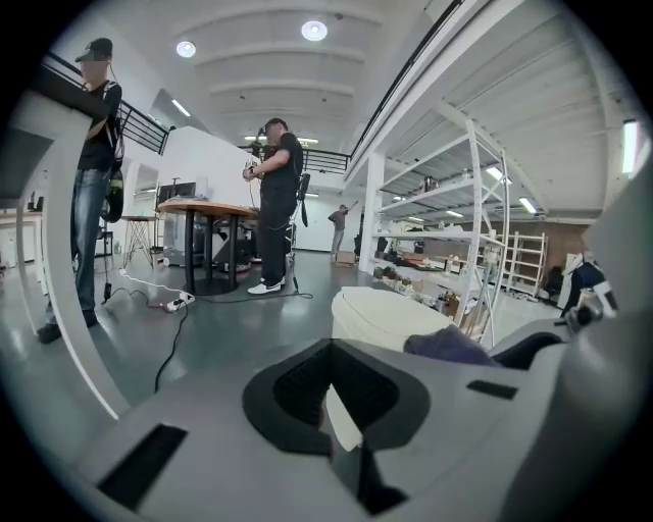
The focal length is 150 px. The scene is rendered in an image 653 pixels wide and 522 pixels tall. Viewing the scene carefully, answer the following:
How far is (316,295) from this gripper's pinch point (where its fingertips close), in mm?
1423

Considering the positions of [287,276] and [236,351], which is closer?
[236,351]

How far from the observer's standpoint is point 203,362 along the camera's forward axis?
18.92 inches

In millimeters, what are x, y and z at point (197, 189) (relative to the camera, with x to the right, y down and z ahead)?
(-2908, -1633, 2626)

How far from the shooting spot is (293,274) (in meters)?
2.160

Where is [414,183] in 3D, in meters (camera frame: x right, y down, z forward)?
(1.293, -1.192, 1.987)

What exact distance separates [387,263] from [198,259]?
9.014ft

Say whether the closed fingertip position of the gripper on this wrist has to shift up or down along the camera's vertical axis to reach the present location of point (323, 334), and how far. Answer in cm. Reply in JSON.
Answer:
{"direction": "down", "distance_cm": 37.5}

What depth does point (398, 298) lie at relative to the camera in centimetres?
38.2

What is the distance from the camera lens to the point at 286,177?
117.7 cm

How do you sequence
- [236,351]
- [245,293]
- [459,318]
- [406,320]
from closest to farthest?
[406,320] < [236,351] < [459,318] < [245,293]

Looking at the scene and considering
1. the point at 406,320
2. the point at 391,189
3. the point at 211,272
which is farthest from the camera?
the point at 391,189

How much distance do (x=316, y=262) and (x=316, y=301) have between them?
214.4cm

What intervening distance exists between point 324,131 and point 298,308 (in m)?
7.508

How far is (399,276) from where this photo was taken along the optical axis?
8.411 ft

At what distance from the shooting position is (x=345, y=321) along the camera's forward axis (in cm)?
29.3

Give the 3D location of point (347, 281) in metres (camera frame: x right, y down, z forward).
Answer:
(0.259, 0.268, 2.079)

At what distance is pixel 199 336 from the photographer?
2.042 ft

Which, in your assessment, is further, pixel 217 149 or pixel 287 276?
pixel 217 149

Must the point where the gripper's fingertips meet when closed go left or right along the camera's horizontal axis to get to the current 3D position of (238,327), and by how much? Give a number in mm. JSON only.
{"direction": "left", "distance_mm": 537}

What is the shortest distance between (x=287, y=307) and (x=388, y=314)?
3.342 ft

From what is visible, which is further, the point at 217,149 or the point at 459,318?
the point at 217,149

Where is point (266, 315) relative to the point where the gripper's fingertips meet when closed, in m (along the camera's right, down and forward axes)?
(-0.431, 0.314, 0.881)

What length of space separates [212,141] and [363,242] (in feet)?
14.692

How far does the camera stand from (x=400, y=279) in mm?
2533

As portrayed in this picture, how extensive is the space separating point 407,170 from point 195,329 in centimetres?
254.8

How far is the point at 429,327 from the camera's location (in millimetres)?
228
